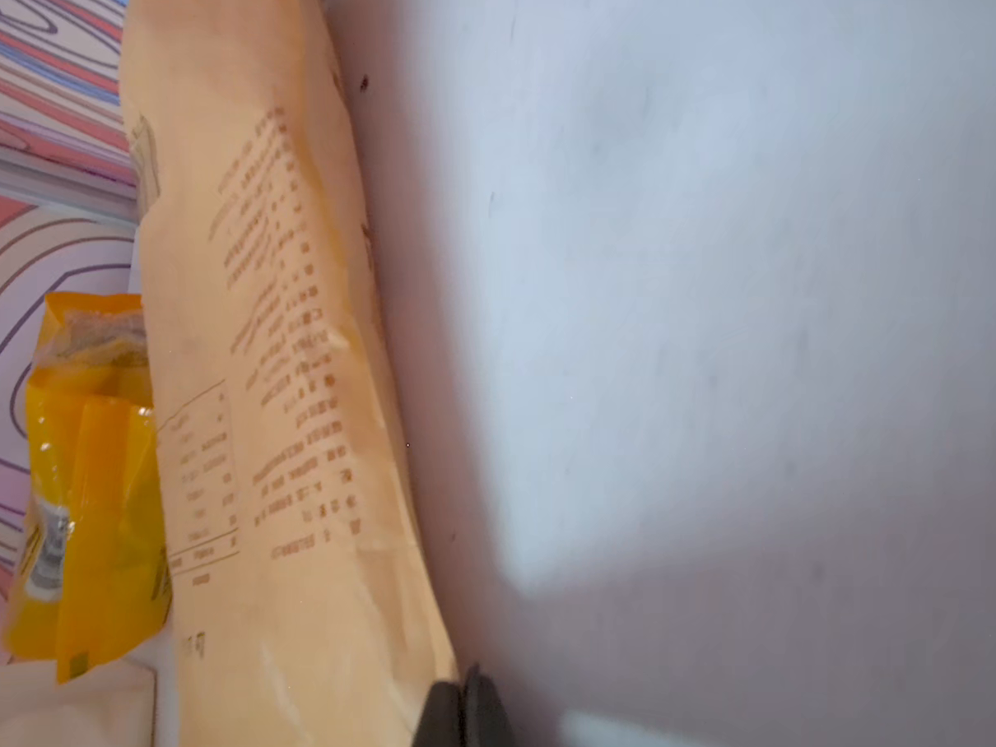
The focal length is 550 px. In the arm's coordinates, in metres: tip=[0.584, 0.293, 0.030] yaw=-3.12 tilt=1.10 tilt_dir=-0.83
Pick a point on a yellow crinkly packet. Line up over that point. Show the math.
Yellow crinkly packet: pixel (88, 483)
Spot straight below the gripper: (484, 702)
Error right in the image: about -0.192 m
Error up in the image: about 0.052 m
Image right, in the arm's axes = (cos(yaw), sin(yaw)) = (cos(-3.12), sin(-3.12)) = (-1.000, -0.022)
Image up, in the arm's axes = (-sin(yaw), cos(yaw)) = (0.022, -1.000)
Move = error right * image right + error up * image up = -0.192 * (-1.000, -0.022) + 0.052 * (0.022, -1.000) = (0.193, -0.048) m
New position = tip + move = (0.584, 0.293) + (0.193, -0.048) = (0.777, 0.245) m
Distance to move = sqrt(0.193^2 + (-0.048)^2) = 0.199 m
Lined up to begin with (within 0.02 m)? 0.199 >= 0.02, so no
